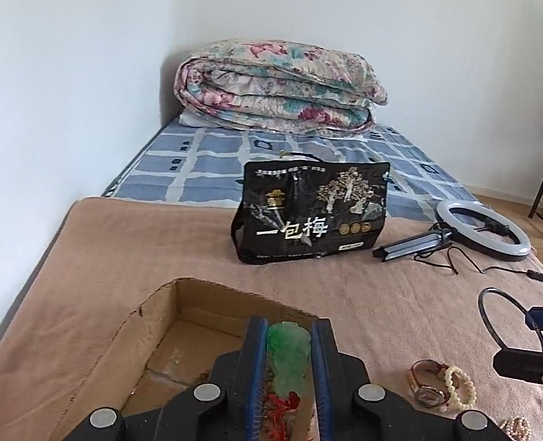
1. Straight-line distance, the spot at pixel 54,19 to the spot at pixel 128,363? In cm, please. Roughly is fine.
47cm
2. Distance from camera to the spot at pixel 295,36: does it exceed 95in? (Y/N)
N
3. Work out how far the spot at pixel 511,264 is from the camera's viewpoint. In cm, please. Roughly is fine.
57cm
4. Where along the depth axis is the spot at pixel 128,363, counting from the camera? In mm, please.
274mm
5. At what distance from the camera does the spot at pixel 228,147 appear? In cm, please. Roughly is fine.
95cm
